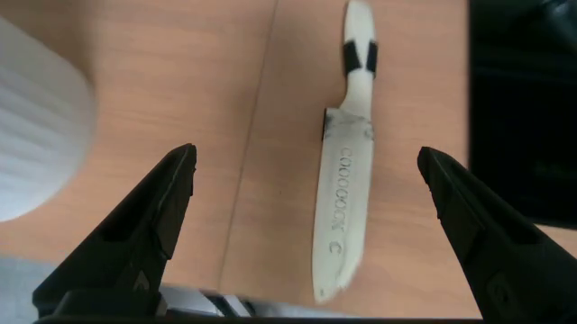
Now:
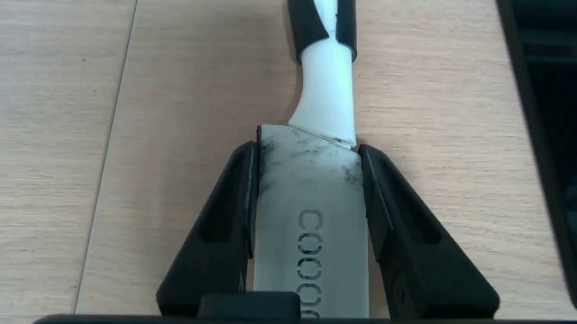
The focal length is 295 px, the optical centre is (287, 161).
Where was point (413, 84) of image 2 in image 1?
[411, 95]
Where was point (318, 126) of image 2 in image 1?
[355, 112]
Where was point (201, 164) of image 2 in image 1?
[293, 124]
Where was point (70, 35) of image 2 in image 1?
[228, 49]
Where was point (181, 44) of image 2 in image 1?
[286, 59]
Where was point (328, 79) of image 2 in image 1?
[364, 89]
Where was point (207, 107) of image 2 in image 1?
[298, 96]
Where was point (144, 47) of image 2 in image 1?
[266, 59]
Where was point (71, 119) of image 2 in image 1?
[229, 94]
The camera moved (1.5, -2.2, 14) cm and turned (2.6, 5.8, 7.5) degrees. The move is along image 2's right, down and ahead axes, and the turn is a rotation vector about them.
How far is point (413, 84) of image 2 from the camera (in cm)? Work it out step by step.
In image 1: (411, 95)
Lens distortion: small
Corrected for the turn = (411, 95) rotated by (-2.6, -5.8, -7.5) degrees = (368, 98)
Shift in x = 368 - 413 = -45 px
Pixels from centre = 368 - 287 = 81 px
Depth = (focal length · move right - pixels from centre · move ahead) / shift = (295 · 1.5 - 81 · 14) / (-45) = (442.5 - 1134) / (-45) = -691.5 / (-45) = 15.4 cm
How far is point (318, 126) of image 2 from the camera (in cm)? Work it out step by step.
In image 1: (355, 112)
Lens distortion: small
Corrected for the turn = (355, 112) rotated by (-2.6, -5.8, -7.5) degrees = (318, 120)
Shift in y = 120 - 126 = -6 px, too small to triangulate
Estimated depth ≈ 13.3 cm
